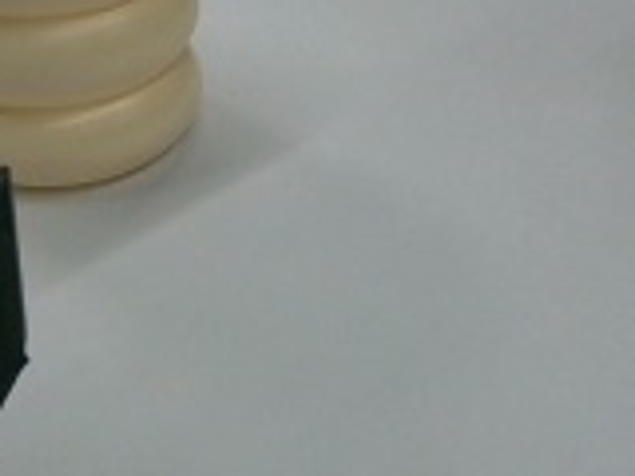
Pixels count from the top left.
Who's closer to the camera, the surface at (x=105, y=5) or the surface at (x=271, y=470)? surface at (x=271, y=470)
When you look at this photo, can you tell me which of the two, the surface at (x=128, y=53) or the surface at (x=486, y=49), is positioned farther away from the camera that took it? surface at (x=486, y=49)
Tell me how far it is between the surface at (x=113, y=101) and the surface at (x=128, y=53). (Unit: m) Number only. 0.019
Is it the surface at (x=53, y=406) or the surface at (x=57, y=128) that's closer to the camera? surface at (x=53, y=406)
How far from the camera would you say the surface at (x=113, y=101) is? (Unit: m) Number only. 0.284
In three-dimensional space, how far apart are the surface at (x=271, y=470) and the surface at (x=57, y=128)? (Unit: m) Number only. 0.135
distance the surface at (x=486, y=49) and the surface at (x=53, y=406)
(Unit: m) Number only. 0.263
